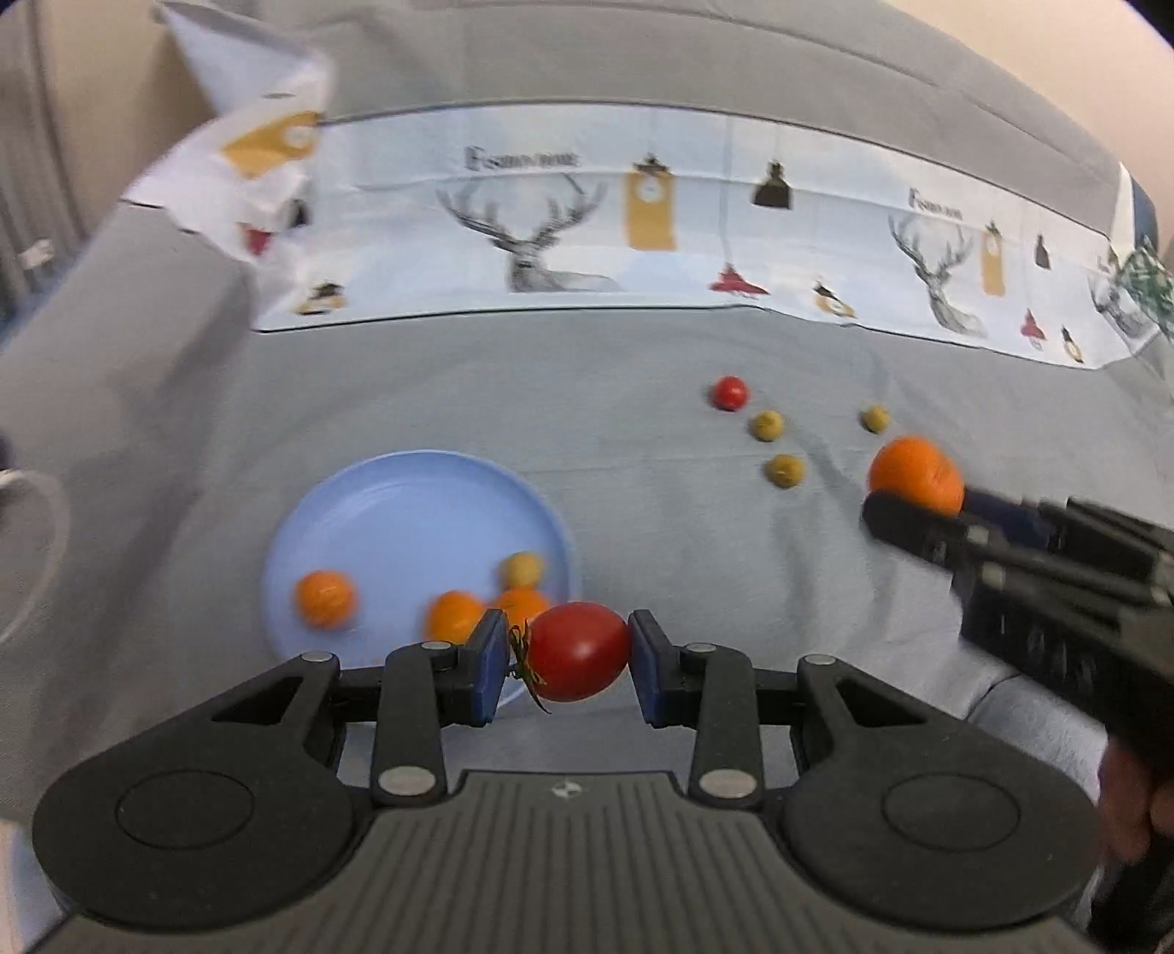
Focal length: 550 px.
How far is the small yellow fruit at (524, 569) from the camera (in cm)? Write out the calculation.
True size ≈ 2.8 cm
Opposite edges: (500, 572), (544, 568)
Size in pixels = √((544 − 500)² + (572 − 568)²) = 44 px
Depth = focal length × true size ÷ size in pixels = 550 × 2.8 ÷ 44 = 35.0 cm
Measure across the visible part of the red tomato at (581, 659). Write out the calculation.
True size ≈ 2.6 cm
Opposite edges: (569, 602), (590, 697)
Size in pixels = √((590 − 569)² + (697 − 602)²) = 97 px
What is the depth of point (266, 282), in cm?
48.2
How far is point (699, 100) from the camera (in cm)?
51.4
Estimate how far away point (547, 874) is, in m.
0.046
